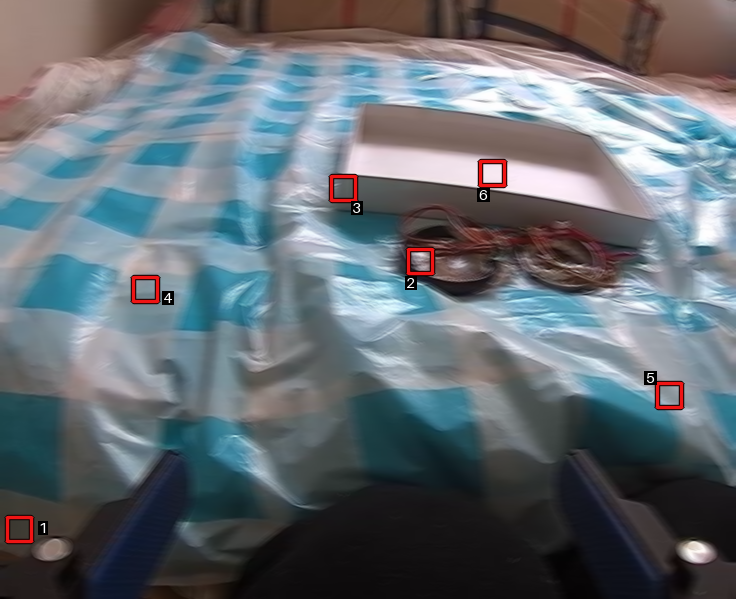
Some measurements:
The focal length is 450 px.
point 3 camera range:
14.4 inches
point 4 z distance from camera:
10.7 inches
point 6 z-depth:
17.8 inches
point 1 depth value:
6.9 inches
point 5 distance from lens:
8.1 inches
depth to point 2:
13.0 inches
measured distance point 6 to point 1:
19.7 inches
